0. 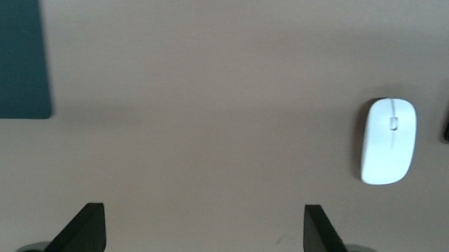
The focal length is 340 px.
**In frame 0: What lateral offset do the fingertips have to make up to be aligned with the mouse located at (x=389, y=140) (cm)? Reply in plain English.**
20.2 cm to the right, approximately.

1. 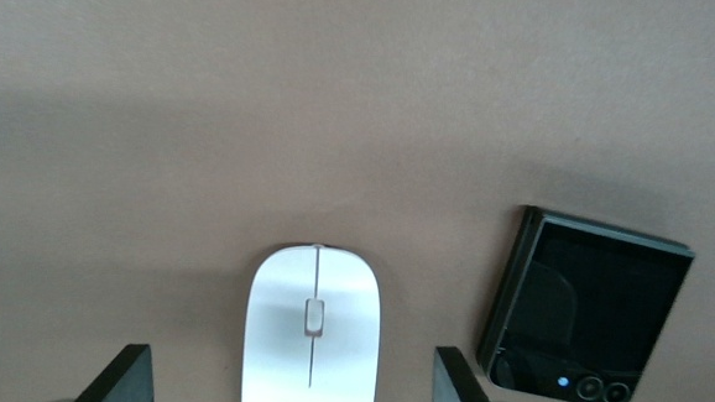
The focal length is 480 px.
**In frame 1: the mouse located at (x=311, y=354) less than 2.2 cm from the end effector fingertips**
no

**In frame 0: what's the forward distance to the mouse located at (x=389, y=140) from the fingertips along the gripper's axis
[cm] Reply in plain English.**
23.1 cm ahead.

